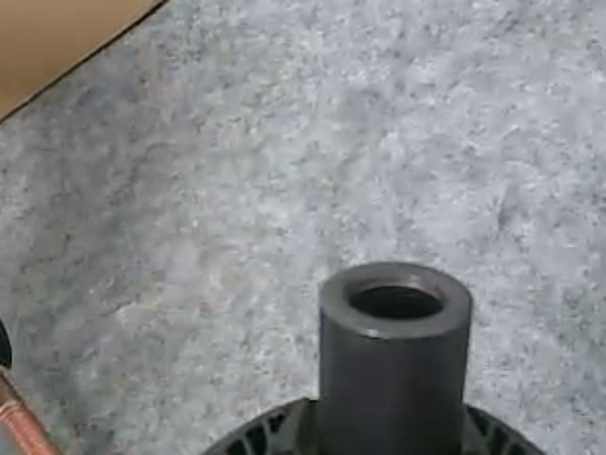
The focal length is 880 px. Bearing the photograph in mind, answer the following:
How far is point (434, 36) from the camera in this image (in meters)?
0.290

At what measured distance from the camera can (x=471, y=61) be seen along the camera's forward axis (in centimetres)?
28.0

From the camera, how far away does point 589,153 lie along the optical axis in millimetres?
248

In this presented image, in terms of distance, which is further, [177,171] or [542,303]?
[177,171]

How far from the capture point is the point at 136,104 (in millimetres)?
336

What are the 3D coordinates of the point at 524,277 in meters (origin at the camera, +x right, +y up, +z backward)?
(0.061, -0.014, -0.241)

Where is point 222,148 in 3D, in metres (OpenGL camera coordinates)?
(-0.027, 0.027, -0.310)

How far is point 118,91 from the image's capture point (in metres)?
0.344

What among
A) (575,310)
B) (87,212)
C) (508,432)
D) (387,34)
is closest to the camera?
(508,432)

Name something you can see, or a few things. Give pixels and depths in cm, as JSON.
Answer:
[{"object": "sleeve", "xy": [395, 371], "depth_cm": 10.9}]

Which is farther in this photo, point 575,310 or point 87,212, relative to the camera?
point 87,212

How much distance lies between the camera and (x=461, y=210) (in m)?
0.259

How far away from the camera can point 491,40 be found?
280 mm

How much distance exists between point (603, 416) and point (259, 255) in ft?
0.391

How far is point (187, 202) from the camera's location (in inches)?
12.05

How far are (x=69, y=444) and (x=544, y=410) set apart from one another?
5.86 inches

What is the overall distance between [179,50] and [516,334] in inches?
6.82

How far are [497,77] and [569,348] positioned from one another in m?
0.092
